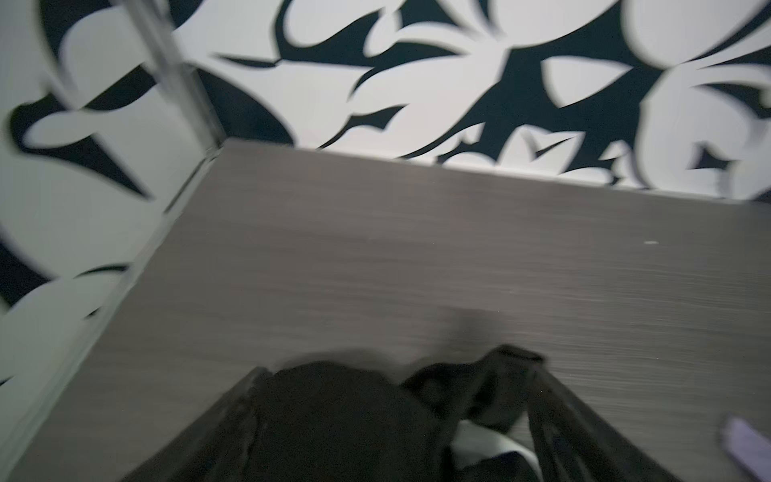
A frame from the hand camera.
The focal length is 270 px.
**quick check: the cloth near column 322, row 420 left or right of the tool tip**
Left.

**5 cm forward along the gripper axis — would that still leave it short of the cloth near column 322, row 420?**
Yes.

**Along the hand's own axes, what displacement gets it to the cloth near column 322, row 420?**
Left 5.9 cm, down 14.8 cm, forward 7.5 cm.

